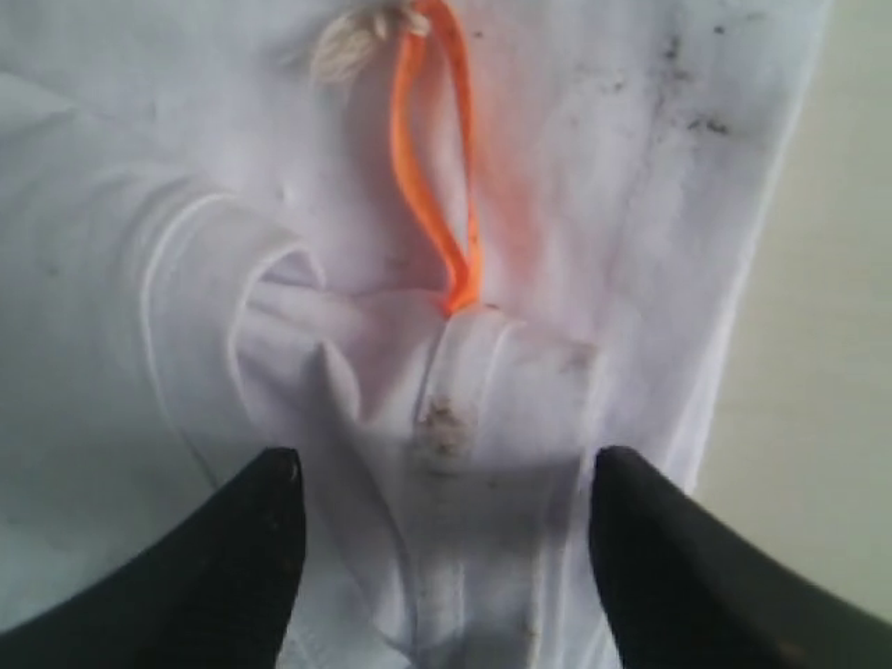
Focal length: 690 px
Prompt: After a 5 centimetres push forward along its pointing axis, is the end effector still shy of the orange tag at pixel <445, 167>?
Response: no

